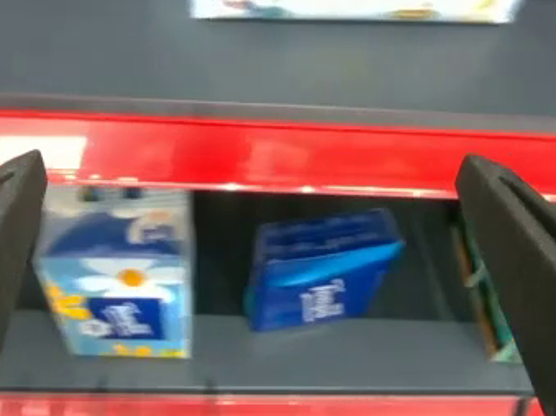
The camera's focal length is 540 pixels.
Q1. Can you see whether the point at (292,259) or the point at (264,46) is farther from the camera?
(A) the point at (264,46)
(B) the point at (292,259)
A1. B

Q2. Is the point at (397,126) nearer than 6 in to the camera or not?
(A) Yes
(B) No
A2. B

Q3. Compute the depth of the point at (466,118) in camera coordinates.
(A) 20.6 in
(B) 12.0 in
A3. B

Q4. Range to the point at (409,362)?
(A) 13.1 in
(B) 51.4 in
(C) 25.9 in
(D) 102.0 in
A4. C

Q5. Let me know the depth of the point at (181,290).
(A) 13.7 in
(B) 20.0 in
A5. B

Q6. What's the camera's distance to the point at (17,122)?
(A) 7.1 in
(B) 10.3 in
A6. B

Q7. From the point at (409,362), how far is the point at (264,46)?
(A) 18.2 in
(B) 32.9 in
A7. A

